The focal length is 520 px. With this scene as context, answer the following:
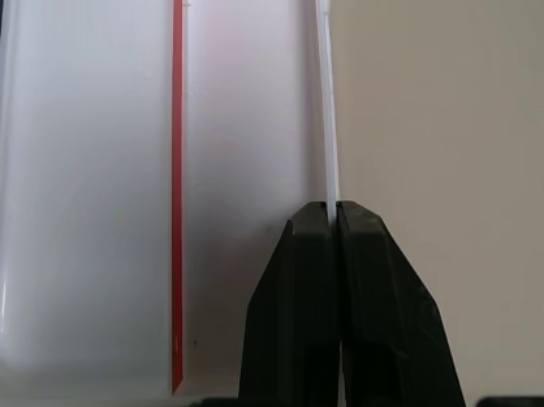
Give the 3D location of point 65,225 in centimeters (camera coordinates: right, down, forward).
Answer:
(-4.9, 0.5, 12.4)

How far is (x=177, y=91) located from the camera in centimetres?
13.1

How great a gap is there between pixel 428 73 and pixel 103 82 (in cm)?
8.4

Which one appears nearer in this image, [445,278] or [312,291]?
[312,291]

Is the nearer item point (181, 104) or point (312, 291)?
point (312, 291)

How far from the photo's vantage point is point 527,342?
0.119 meters

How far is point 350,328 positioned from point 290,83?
71mm

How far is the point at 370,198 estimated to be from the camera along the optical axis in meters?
0.129

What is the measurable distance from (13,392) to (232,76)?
0.089 m

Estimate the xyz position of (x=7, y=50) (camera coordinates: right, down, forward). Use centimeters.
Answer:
(-6.8, -4.0, 13.5)

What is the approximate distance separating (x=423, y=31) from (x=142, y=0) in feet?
0.246

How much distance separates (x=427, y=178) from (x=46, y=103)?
9.8 cm

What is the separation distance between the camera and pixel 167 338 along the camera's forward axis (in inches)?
4.60

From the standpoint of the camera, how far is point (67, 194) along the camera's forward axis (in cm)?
12.6

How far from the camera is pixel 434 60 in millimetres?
135

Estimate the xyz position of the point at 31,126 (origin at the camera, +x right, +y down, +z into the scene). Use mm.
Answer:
(-60, -19, 130)

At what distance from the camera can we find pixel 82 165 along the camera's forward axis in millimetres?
127

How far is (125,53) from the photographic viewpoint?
134 millimetres

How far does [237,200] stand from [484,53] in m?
0.077

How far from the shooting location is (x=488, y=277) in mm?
123
